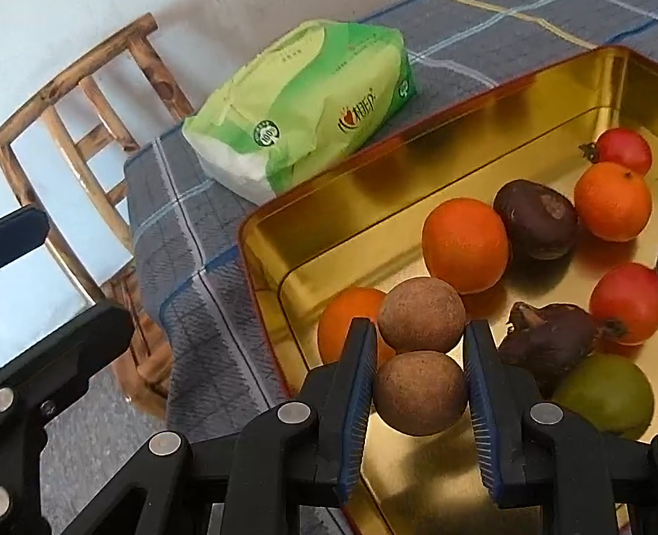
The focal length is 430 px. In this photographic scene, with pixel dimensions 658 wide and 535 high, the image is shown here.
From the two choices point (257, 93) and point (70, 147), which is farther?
point (70, 147)

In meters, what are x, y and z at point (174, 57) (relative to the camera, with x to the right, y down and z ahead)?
(-0.346, -0.423, 0.795)

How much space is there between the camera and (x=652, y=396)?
0.357 ft

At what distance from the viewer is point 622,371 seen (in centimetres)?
11.4

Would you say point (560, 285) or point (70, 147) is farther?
point (70, 147)

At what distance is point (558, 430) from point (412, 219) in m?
0.162

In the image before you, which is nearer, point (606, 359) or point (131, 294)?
point (606, 359)

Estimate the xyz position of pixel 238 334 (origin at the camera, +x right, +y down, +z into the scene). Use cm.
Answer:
(-4.7, 3.4, 21.6)

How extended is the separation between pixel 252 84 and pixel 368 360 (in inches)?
7.54

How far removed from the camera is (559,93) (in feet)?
0.654

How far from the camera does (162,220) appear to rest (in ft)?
0.971

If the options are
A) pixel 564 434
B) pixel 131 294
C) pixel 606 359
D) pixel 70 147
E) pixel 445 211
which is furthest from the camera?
pixel 131 294

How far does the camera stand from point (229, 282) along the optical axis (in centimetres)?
21.9

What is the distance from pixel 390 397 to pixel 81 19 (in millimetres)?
903

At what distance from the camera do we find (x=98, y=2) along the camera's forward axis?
642 mm

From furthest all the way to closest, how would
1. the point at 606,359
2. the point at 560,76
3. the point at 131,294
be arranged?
the point at 131,294 > the point at 560,76 > the point at 606,359

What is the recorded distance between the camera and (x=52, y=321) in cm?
97.0

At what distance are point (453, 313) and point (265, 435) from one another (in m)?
0.064

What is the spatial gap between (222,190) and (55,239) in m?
0.559

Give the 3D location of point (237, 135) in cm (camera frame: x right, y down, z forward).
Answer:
(-5.5, -7.4, 23.8)

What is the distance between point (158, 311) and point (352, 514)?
17.6 centimetres

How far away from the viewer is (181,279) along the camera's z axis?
253 mm

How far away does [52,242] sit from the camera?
65.6cm
